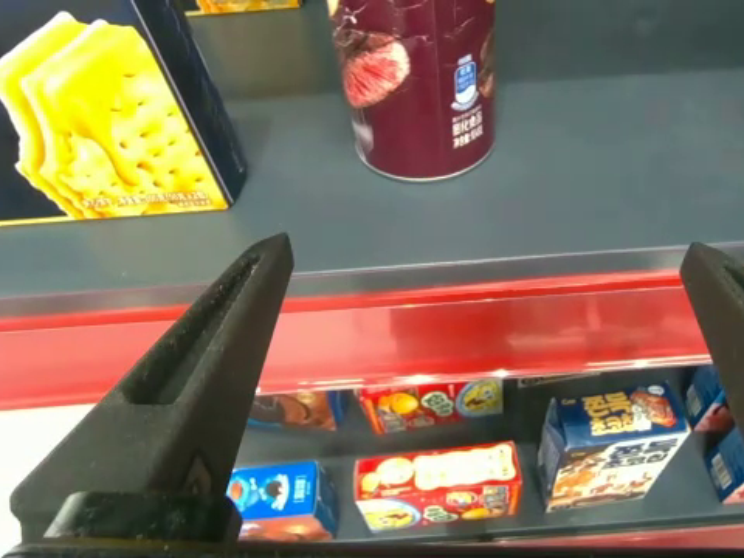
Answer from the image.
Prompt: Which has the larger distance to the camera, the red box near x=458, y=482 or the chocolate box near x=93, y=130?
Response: The red box.

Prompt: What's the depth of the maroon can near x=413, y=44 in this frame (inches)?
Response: 7.3 inches.

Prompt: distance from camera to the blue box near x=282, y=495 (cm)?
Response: 44.5 centimetres.

